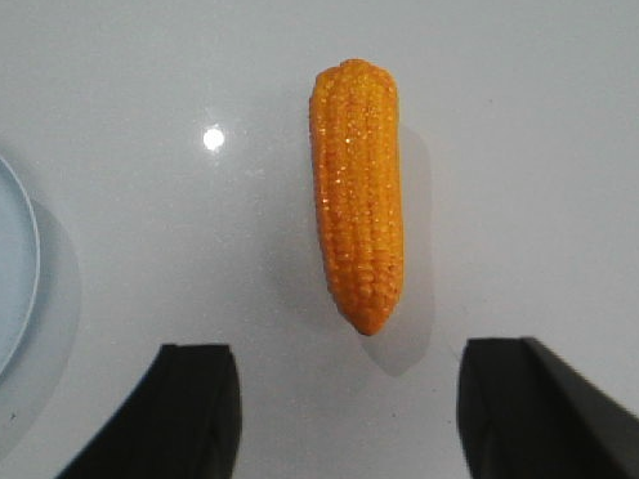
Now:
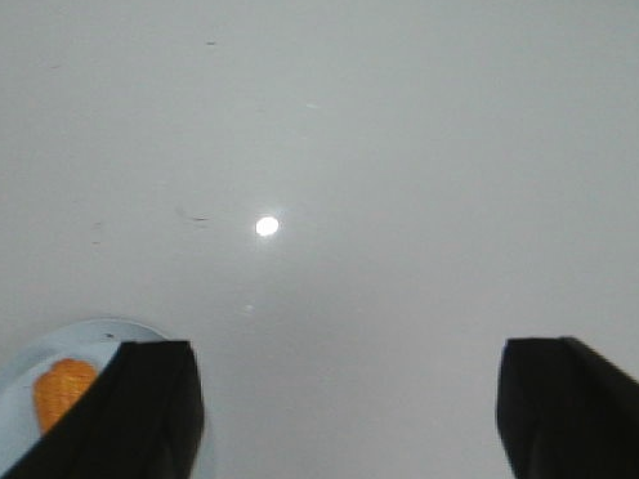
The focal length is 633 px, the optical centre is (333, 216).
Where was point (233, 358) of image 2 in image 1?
[57, 138]
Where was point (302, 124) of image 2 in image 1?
out of view
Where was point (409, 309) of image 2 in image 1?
[275, 9]
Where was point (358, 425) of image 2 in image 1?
[242, 162]
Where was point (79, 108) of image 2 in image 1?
out of view
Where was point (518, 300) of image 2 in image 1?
out of view
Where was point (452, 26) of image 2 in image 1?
out of view
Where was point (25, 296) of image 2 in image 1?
out of view
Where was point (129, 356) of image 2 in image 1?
on the gripper
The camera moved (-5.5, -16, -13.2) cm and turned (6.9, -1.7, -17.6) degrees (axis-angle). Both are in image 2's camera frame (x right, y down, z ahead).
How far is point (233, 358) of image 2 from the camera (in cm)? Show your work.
Match in image 1: (57, 138)
Lens distortion: small
Corrected for the turn = (57, 138) rotated by (-6.9, 1.7, 17.6) degrees = (107, 139)
Disparity in y = 139 - 358 = -219 px
Pixels from centre = 139 - 216 = -77 px
Depth = (focal length · move down - pixels from centre · move ahead) / disparity = (633 · (-16) - (-77) · (-13.2)) / (-219) = (-10128 - 1016.4) / (-219) = -11144.4 / (-219) = 50.9 cm
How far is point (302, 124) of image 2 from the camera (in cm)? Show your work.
Match in image 1: out of view, so can't triangulate
Estimated depth ≈ 62.6 cm
